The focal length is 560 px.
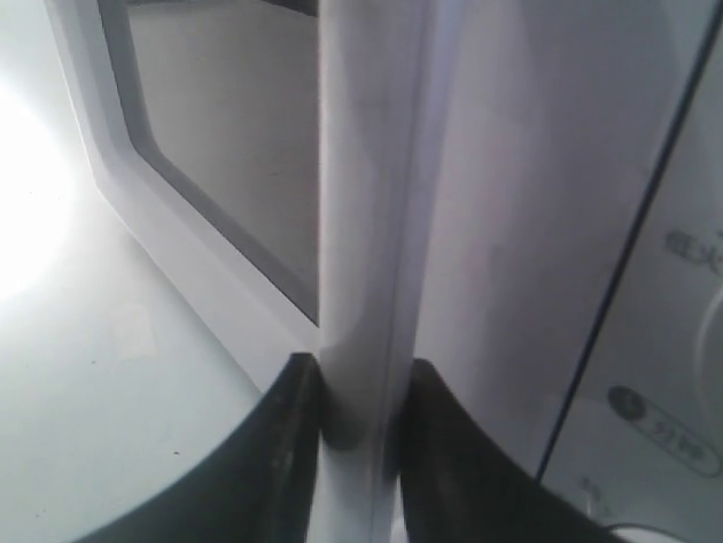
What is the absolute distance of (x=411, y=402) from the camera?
0.100 metres

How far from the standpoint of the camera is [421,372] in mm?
109

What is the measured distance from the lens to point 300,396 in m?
0.097

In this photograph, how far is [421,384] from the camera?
0.104 meters

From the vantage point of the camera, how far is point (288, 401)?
9.5 centimetres

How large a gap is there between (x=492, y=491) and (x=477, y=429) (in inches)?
0.66

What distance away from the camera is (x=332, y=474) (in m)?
0.121

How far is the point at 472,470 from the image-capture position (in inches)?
3.10

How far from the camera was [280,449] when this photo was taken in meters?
0.082

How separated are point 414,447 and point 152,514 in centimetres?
3.7

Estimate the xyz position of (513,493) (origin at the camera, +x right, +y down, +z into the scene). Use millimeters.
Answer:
(19, 28, 73)

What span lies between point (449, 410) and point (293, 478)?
3.1cm

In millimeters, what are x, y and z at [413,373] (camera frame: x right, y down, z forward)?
(10, 19, 108)

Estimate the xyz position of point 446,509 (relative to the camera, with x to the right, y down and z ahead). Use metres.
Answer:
(0.010, 0.028, 0.068)

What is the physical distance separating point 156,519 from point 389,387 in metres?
0.048

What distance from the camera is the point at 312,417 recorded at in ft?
0.297
